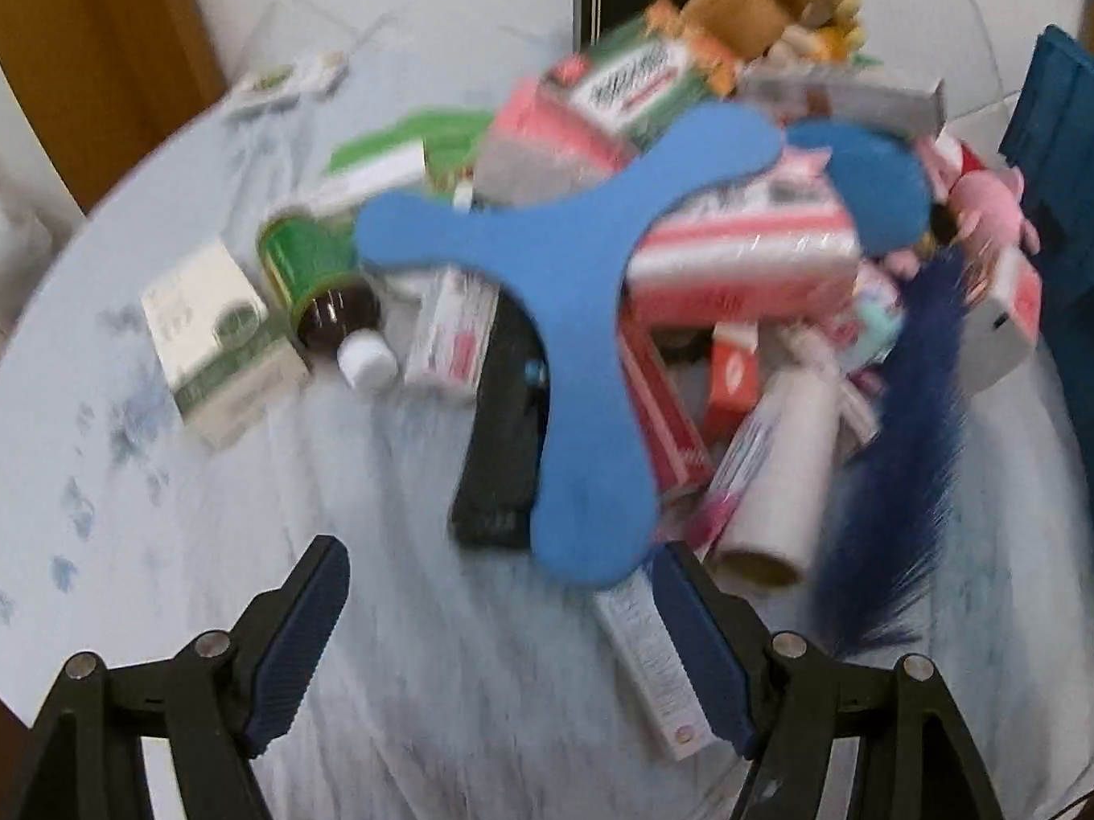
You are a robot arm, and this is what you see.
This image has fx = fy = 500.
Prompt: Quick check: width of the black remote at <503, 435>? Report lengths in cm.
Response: ~3.4 centimeters

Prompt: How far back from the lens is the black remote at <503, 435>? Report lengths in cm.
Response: ~22.1 centimeters

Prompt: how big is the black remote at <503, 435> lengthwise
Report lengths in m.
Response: ~0.115 meters

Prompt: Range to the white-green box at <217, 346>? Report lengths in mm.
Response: ~248 millimeters

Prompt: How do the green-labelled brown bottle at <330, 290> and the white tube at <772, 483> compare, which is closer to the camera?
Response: the white tube

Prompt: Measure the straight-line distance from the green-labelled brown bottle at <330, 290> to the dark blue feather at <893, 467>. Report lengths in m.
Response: ~0.326 meters

